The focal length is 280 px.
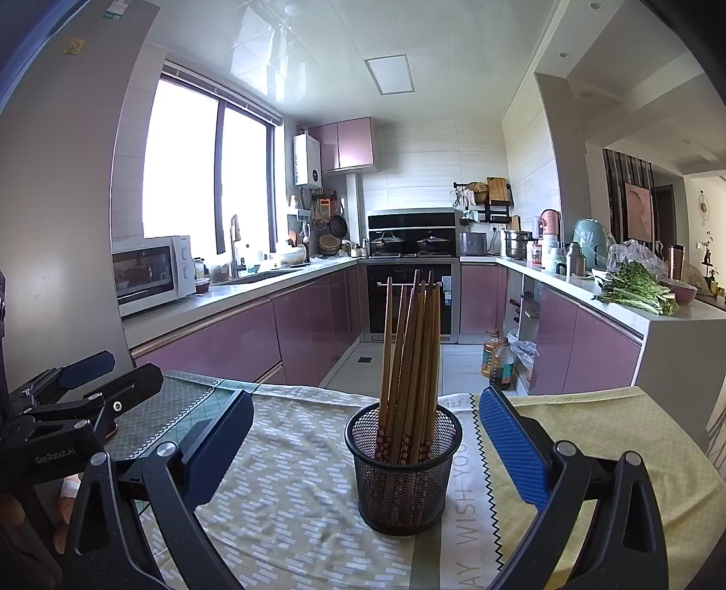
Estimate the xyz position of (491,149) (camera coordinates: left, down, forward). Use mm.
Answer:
(-1355, -1747, 2363)

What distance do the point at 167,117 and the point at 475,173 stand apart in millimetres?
2767

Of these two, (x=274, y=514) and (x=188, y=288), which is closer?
(x=274, y=514)

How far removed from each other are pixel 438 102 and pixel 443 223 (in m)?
1.236

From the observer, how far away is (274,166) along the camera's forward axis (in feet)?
7.293

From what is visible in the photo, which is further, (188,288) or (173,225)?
(173,225)

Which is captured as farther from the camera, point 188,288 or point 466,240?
point 466,240

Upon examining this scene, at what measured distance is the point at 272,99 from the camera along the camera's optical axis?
176.9cm

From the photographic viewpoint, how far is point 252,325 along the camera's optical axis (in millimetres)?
1062

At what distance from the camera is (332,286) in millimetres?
2002

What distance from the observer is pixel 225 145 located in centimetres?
162.2

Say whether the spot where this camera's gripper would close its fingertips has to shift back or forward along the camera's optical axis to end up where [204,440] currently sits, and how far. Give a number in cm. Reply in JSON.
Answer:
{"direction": "back", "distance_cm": 5.8}

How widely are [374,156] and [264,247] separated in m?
1.381

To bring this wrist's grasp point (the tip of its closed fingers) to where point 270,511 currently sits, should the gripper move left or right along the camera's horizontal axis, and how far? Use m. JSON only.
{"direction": "left", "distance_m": 0.092}

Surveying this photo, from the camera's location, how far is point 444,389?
173.4 centimetres

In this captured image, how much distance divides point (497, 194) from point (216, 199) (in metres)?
2.553

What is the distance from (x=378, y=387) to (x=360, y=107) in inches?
97.97

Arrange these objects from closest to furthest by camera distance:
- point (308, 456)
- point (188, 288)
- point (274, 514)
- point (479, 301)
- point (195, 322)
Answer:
point (274, 514)
point (308, 456)
point (195, 322)
point (188, 288)
point (479, 301)

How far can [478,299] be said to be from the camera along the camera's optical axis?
229.9 cm

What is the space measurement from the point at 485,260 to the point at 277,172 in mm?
2003

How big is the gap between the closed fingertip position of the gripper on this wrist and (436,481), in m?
0.107

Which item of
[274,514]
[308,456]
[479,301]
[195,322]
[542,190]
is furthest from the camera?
[479,301]

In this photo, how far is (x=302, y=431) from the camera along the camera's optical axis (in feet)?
1.102

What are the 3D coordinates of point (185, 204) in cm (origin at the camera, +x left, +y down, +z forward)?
(108.7, -66.4, 135.0)

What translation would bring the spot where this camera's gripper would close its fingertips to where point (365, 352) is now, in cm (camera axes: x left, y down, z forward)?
(-1.0, 30.0, 229.6)

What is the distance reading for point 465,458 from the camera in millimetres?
266

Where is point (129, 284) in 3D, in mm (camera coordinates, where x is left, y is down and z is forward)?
(767, -95, 666)
